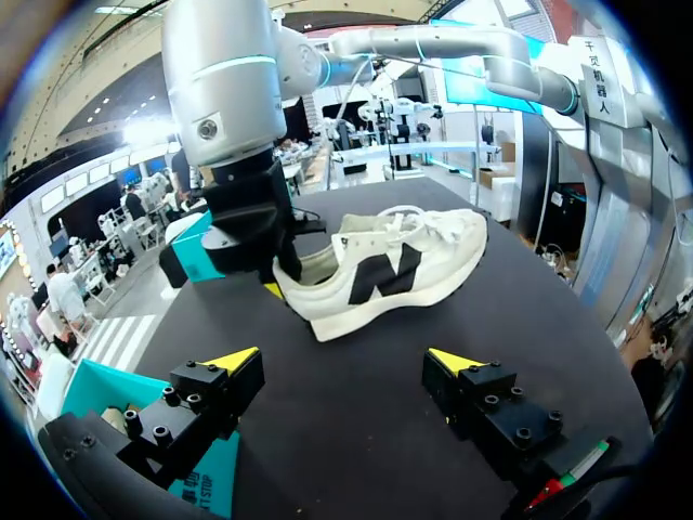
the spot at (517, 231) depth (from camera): 1704 millimetres.
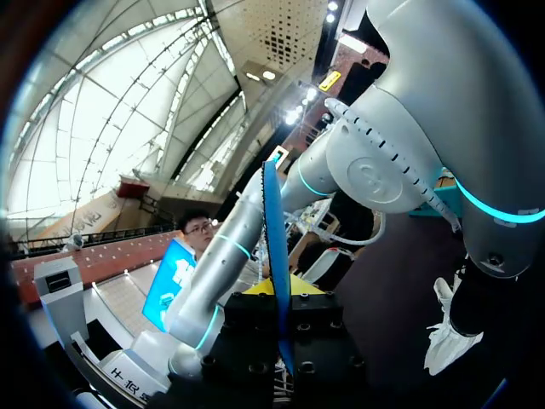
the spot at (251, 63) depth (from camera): 4835 millimetres.
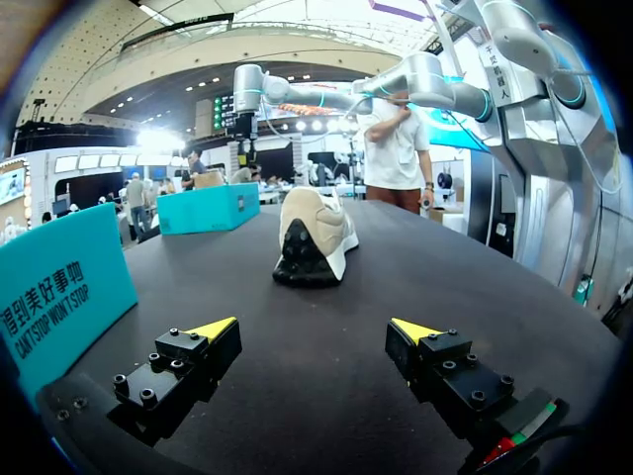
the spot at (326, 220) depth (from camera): 248 millimetres.
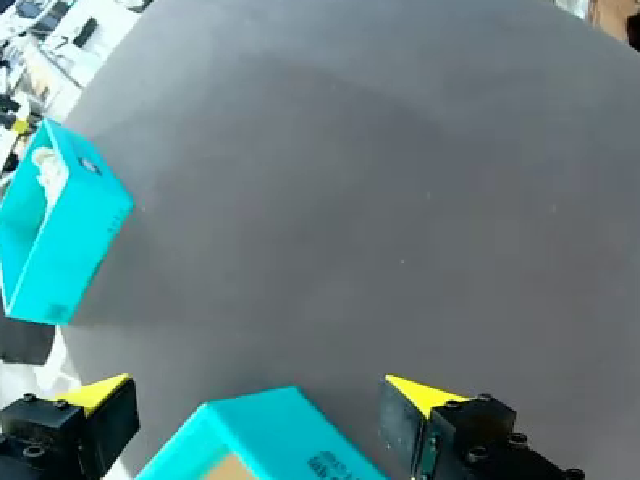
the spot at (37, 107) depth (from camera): 1643 millimetres.
